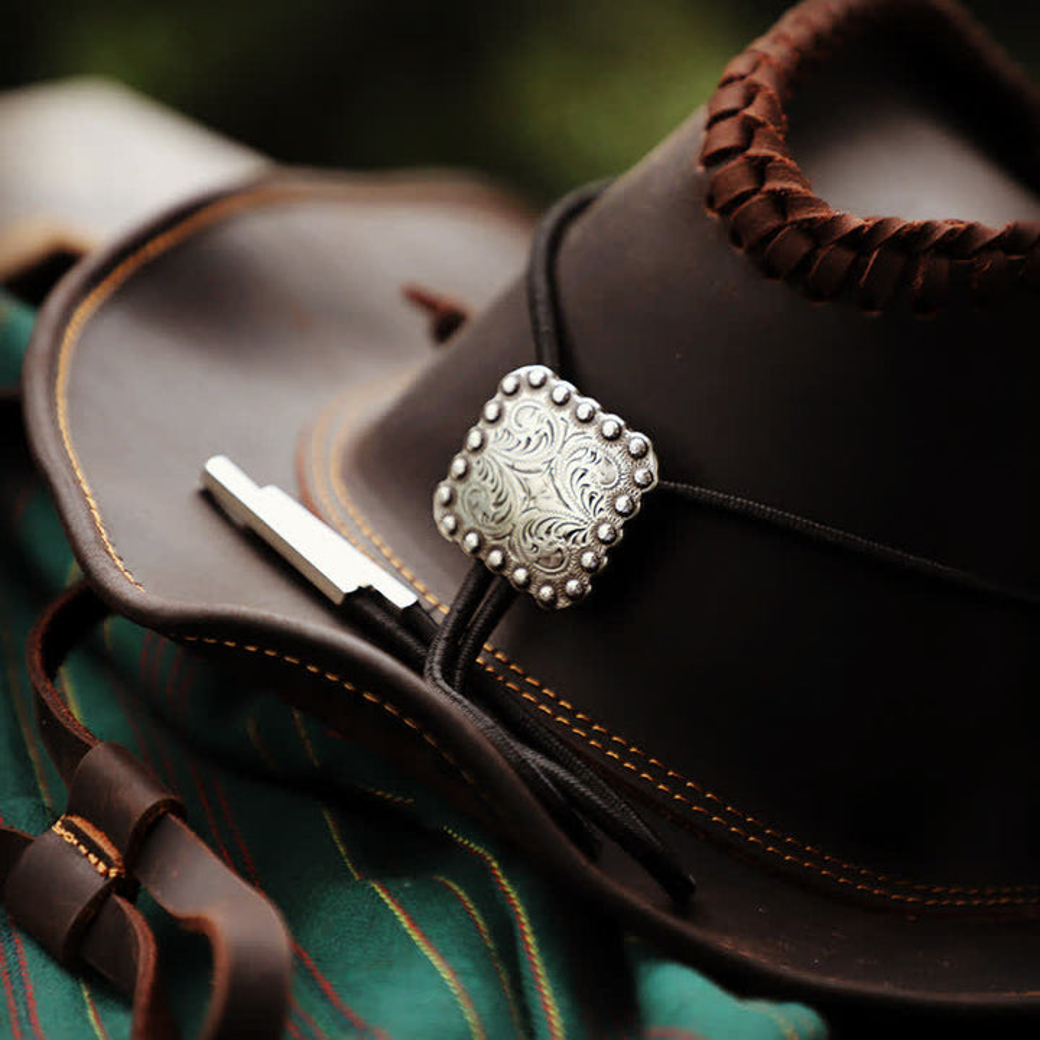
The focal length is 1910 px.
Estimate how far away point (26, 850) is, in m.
0.402
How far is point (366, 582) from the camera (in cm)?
40.4
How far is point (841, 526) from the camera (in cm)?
39.4
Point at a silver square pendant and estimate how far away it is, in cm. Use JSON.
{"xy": [543, 487], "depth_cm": 39.8}
